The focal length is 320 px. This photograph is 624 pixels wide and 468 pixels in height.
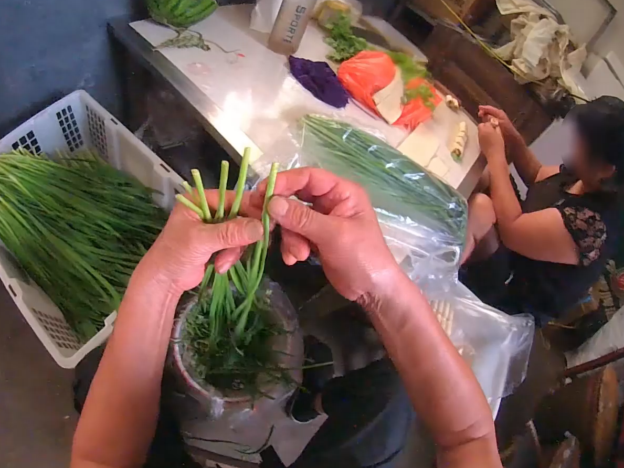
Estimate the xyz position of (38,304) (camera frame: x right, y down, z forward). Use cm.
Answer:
(-40.9, 11.3, 35.1)

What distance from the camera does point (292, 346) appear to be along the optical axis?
2.058 feet

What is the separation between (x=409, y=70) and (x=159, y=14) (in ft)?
2.267

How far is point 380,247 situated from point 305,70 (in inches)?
21.20

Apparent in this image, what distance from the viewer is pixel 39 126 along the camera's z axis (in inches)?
17.68

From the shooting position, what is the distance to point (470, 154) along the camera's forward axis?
2.572 ft

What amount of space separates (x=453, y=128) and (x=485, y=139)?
0.098 m

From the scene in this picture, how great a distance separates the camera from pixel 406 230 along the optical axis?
19.63 inches

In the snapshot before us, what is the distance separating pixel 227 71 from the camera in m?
0.555

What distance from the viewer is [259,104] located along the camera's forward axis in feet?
1.797

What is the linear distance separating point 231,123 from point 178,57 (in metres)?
0.220

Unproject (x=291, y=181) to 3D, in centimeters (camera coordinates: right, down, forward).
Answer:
(-1.6, -4.2, 25.8)

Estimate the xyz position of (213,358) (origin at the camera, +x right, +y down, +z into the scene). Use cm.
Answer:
(-18.4, 24.6, 57.5)

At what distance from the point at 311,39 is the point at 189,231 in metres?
0.760

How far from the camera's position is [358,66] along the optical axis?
651 millimetres

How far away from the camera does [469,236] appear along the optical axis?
30.78 inches

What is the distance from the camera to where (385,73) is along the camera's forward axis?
0.688m

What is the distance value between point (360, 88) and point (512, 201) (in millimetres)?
496
